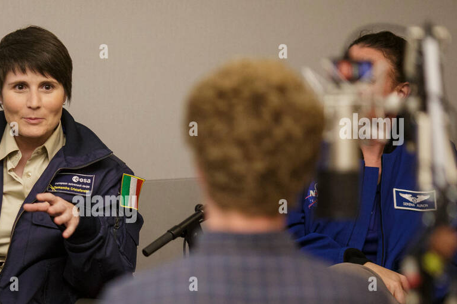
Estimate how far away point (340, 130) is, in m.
2.94
